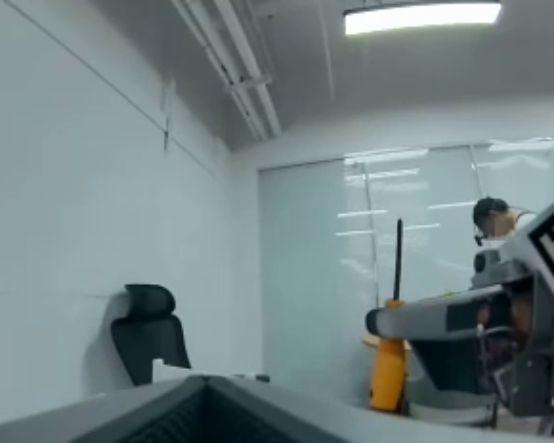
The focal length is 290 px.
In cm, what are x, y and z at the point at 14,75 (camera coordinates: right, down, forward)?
(-91.3, -56.3, 71.1)

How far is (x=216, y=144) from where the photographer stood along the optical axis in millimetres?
2789

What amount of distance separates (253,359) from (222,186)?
5.789 feet

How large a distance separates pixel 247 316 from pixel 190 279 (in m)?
1.04

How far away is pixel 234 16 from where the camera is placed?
158.2 centimetres

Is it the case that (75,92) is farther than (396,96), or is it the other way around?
(396,96)

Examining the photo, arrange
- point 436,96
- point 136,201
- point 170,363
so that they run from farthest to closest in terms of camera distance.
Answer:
point 436,96
point 136,201
point 170,363

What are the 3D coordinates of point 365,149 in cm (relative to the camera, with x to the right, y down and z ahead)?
(92.4, -73.3, 298.2)

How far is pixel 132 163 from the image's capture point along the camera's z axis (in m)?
1.42

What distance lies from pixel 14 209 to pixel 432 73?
3920 mm

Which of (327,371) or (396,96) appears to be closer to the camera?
(327,371)

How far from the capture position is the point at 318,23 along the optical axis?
2737mm

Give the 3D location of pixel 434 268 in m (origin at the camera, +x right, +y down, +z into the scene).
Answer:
(1.499, 0.421, 2.654)

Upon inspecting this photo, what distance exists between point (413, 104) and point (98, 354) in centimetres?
354.1

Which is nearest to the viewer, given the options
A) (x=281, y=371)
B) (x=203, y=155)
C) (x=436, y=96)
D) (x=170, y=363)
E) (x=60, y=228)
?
(x=60, y=228)

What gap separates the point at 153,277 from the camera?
151.7cm

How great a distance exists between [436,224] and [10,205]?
316.6 centimetres

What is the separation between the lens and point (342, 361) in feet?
8.52

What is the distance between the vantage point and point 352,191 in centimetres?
293.0

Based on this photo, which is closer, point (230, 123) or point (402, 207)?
point (402, 207)

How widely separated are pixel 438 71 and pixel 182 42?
278.9 centimetres

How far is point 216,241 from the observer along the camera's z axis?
2.51m

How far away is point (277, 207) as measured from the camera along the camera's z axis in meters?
3.01
